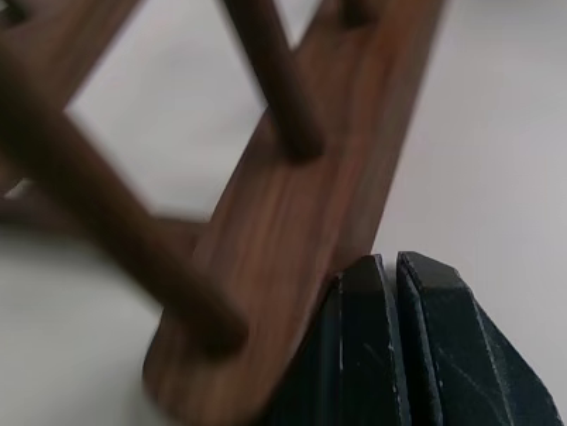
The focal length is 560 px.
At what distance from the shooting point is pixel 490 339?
0.220ft

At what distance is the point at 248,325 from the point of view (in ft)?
0.281

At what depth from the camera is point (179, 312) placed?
80mm

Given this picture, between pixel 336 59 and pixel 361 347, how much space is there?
0.069m

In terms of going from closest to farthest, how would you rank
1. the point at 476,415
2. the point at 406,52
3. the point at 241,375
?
the point at 476,415 → the point at 241,375 → the point at 406,52

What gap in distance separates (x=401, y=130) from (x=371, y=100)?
0.014 meters

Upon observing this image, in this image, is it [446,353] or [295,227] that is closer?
[446,353]

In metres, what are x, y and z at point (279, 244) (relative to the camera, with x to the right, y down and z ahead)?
(0.000, 0.005, 0.093)

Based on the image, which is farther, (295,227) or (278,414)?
(295,227)

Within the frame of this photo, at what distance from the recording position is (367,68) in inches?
4.44

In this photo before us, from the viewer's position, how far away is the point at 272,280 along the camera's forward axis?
0.089 meters

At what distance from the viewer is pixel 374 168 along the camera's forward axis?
4.07 inches

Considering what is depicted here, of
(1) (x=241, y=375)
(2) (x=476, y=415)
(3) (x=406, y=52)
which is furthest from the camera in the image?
(3) (x=406, y=52)

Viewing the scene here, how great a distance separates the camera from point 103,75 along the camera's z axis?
7.11 inches

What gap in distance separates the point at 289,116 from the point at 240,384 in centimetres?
4.3

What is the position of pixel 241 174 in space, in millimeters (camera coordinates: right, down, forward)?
(-8, -7, 105)

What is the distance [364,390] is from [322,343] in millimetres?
11

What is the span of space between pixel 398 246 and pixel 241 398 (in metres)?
0.045

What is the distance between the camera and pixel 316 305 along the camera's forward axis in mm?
85

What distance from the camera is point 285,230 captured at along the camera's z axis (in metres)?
0.095

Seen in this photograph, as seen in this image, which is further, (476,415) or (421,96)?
(421,96)

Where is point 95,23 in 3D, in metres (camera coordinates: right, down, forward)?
(-0.056, -0.057, 0.173)

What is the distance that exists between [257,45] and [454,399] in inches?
2.24
